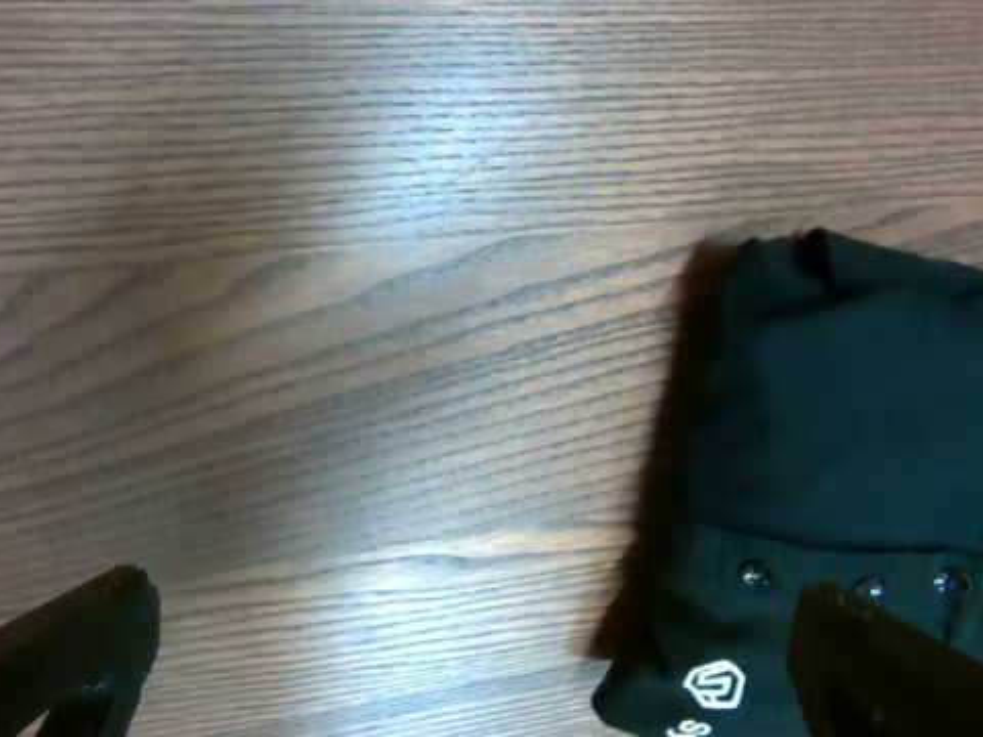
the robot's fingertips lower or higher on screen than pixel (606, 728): higher
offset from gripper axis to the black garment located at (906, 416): right by 0.16 m, down by 0.05 m
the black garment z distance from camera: 0.25 m
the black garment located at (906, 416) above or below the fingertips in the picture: above
